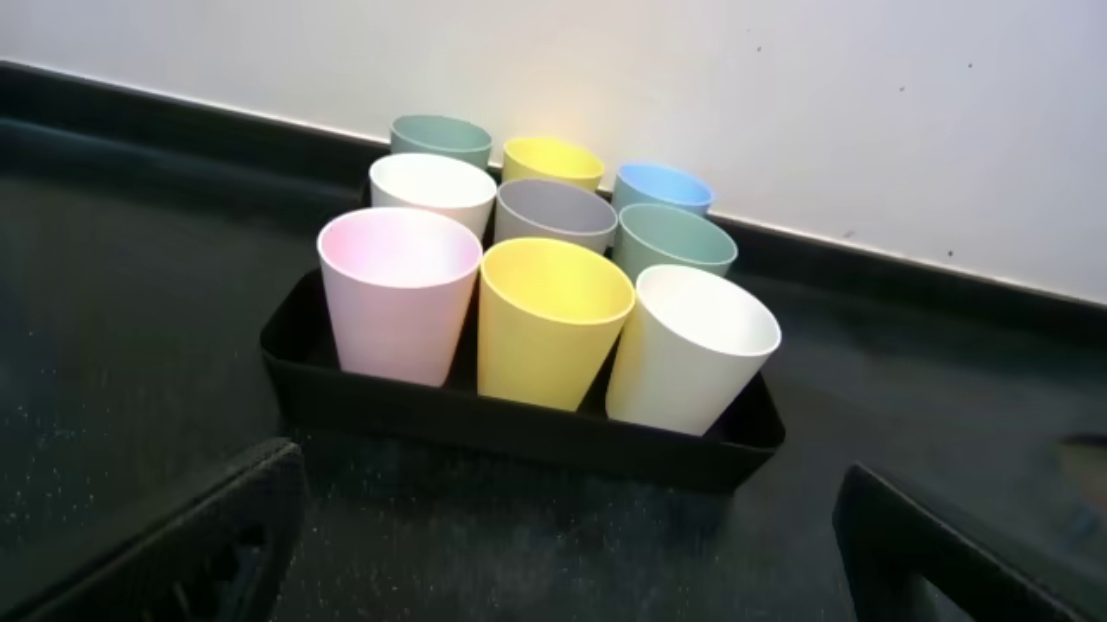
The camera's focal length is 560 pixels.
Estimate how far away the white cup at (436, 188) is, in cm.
36.7
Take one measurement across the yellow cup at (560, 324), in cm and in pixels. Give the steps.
Actual size ≈ 6.9 cm
Edge pixels: (480, 310), (616, 334)
Size in the image = √((616 − 480)² + (334 − 310)²) = 138 px
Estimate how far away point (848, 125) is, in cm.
51.5
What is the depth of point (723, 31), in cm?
47.7
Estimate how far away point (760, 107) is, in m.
0.510
